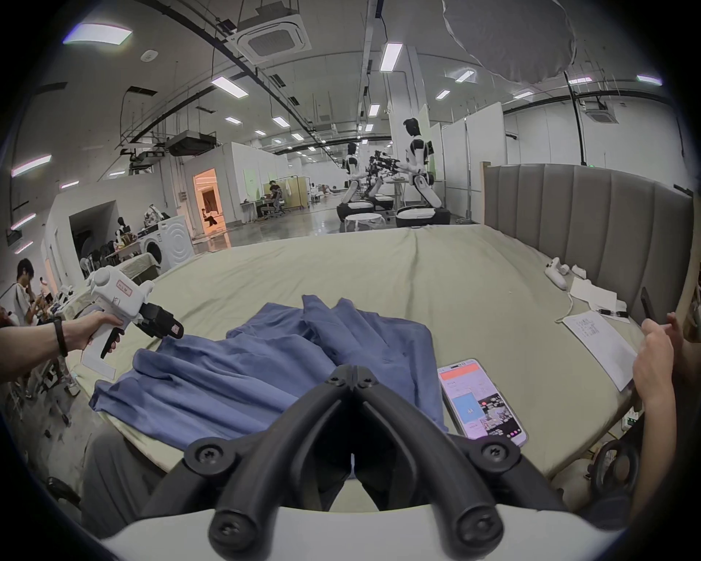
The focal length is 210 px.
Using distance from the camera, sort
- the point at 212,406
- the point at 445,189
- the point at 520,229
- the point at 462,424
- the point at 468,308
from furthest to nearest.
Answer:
the point at 445,189 > the point at 520,229 > the point at 468,308 > the point at 212,406 > the point at 462,424

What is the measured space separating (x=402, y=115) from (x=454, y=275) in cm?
648.0

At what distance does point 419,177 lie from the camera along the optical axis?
7.698ft

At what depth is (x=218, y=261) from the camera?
950 millimetres

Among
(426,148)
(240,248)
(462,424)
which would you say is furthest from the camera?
(426,148)

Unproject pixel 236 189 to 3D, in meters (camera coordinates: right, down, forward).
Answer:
(-4.068, -3.231, 6.236)

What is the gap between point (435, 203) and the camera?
97.03 inches

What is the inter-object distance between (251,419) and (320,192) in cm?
821.3

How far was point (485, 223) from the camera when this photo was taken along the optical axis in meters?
1.026

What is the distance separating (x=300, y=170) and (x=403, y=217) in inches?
263.25

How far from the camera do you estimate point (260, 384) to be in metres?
0.242

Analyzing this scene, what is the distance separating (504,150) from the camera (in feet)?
5.639

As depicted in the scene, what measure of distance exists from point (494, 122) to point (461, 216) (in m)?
1.857

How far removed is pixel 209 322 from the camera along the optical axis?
0.426 metres

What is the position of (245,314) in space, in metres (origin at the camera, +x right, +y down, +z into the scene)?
(-0.248, 0.080, 0.448)

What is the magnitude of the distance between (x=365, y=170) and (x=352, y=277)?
153.17 inches

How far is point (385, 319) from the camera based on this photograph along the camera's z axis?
35.8 centimetres

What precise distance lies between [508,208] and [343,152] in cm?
817.6

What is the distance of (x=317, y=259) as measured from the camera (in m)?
0.749

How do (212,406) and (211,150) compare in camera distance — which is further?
(211,150)

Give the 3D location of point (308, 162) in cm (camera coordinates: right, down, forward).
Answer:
(-167.9, -470.4, 735.6)

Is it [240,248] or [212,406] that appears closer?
[212,406]

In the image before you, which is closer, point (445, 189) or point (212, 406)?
point (212, 406)
